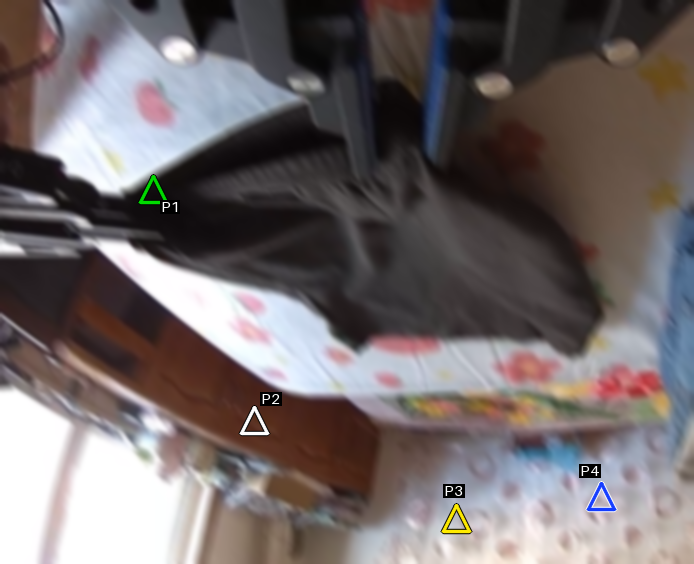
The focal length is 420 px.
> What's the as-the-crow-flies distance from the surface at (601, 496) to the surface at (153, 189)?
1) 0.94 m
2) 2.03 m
2
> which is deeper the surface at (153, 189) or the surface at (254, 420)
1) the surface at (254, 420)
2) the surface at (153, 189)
1
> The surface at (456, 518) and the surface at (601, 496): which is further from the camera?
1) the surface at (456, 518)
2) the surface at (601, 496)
1
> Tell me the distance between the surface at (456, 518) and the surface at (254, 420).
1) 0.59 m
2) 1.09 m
2
